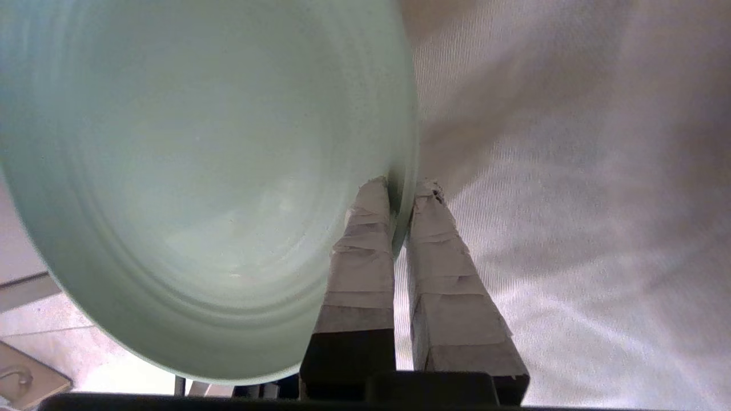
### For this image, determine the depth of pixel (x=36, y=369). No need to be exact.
Approximately 99 centimeters

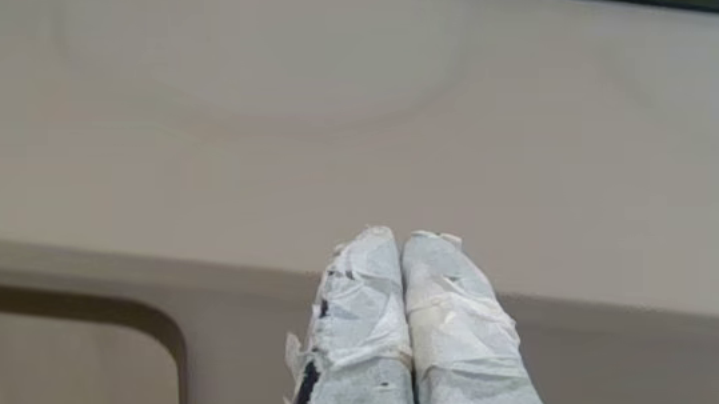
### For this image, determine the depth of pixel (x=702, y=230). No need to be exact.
Approximately 37 centimeters

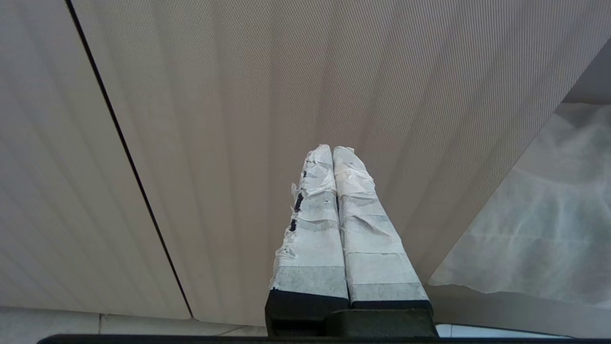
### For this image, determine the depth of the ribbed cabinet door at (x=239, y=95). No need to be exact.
Approximately 29 centimeters

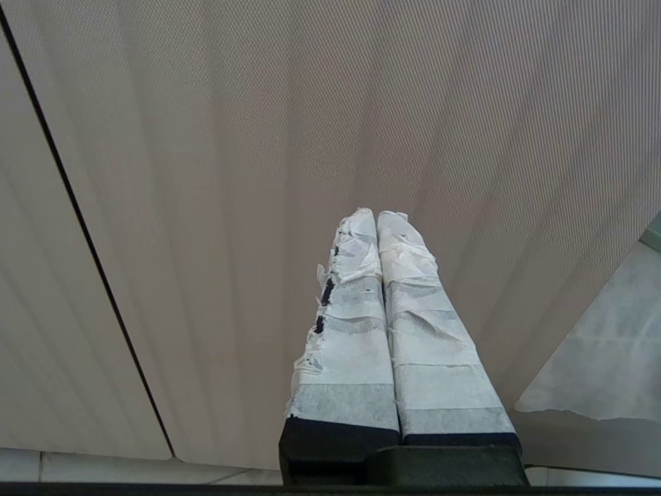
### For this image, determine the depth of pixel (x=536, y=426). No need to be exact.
Approximately 58 centimeters

